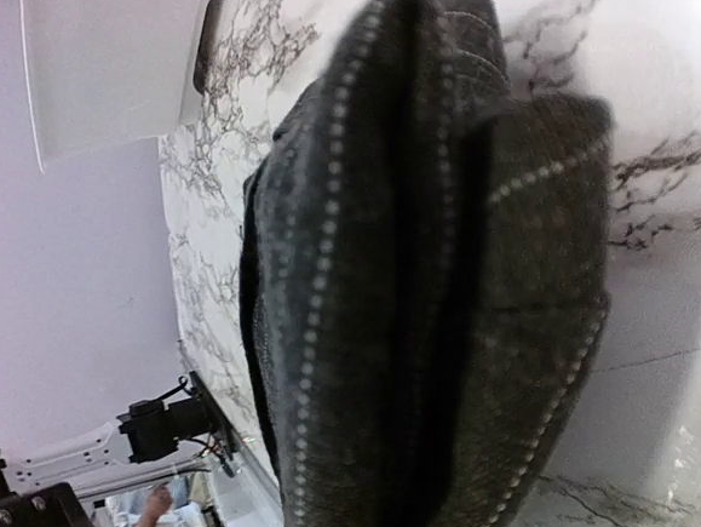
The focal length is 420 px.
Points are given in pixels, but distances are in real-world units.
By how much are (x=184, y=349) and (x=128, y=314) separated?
0.13 meters

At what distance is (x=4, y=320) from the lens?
0.56 m

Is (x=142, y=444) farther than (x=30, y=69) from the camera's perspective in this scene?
Yes

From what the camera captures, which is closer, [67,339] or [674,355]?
[674,355]

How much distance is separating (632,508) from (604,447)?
0.02 m

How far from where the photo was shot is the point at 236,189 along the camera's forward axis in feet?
1.08

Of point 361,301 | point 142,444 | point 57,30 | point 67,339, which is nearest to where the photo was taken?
point 361,301

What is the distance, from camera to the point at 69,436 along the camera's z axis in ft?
2.12

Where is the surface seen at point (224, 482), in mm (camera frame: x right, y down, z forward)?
(-231, 410, 683)

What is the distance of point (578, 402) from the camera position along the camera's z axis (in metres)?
0.11

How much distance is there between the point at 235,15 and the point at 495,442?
0.34m

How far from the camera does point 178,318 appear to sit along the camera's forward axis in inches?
29.72

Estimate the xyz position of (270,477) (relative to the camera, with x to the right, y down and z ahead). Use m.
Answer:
(-0.085, 0.235, 0.410)

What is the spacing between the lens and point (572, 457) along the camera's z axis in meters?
0.12

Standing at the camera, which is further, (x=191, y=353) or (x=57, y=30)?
(x=191, y=353)

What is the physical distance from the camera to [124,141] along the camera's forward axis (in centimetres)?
36.3

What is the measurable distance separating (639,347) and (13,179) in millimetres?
816

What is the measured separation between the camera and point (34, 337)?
0.60 meters

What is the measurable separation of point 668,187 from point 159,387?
861 millimetres

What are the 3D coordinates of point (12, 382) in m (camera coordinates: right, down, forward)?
(-0.624, 0.220, 0.574)

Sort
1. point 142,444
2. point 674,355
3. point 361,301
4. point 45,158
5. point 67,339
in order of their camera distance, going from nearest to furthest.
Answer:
point 361,301, point 674,355, point 45,158, point 142,444, point 67,339

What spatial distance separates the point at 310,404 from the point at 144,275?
29.65 inches

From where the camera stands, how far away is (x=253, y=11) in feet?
0.84
